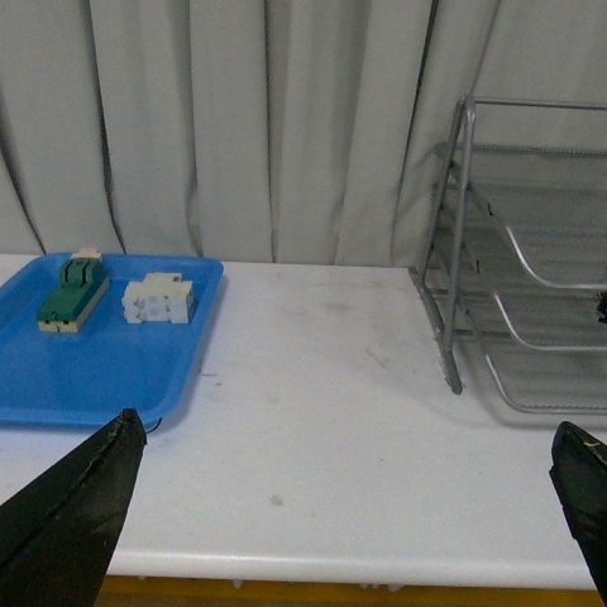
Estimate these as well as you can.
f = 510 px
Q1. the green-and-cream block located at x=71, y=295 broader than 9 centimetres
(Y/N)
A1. N

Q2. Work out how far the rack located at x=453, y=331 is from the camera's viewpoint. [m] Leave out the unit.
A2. 0.554

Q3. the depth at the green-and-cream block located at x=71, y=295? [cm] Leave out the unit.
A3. 59.8

